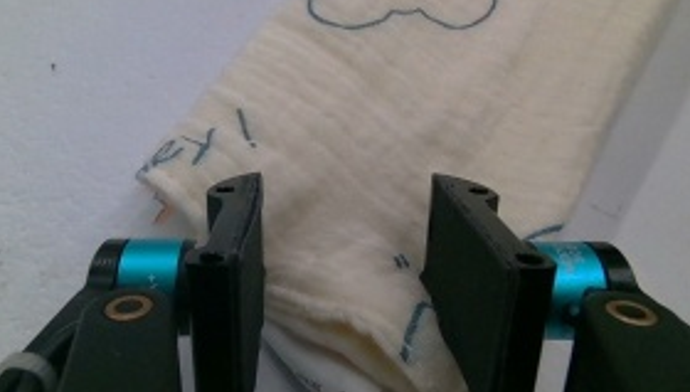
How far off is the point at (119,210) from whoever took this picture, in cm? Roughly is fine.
The camera is 12 cm from the point at (119,210).
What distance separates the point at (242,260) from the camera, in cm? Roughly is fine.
The depth is 7 cm.
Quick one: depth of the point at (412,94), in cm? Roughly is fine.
The camera is 12 cm from the point at (412,94).
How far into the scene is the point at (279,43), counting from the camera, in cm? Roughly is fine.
Estimated at 13 cm.
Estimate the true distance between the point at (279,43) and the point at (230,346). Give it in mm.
79 mm
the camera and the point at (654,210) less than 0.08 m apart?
No.
